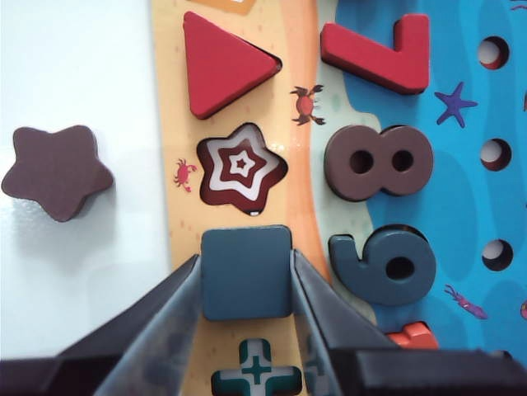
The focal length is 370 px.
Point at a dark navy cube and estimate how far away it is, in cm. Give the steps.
Pixel: (245, 275)
Edges: (245, 227), (248, 318)
Size in pixels = √((248 - 245)² + (318 - 227)²) = 91 px
Real size ≈ 2.7 cm
Distance from the camera = focal length × real size / size in pixels = 370 × 2.7 / 91 = 11.0 cm
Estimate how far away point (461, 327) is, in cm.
15.8
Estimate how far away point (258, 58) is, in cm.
13.3
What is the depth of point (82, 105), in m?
0.151
